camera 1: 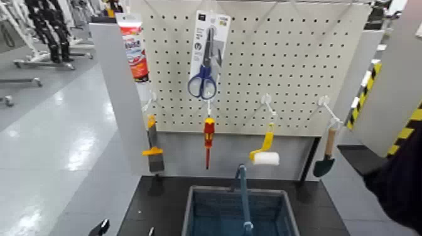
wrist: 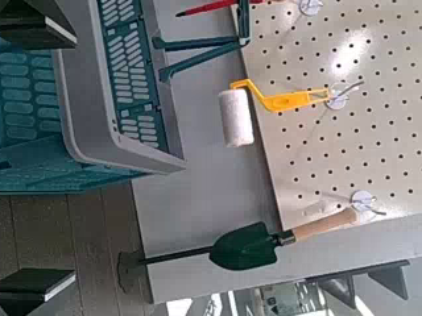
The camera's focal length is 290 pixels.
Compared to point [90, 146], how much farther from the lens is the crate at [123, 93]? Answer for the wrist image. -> 21.9cm
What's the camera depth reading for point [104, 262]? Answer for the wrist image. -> 41.5cm
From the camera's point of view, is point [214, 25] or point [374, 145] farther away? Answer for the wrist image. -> point [214, 25]
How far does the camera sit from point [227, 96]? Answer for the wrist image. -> 41.3cm
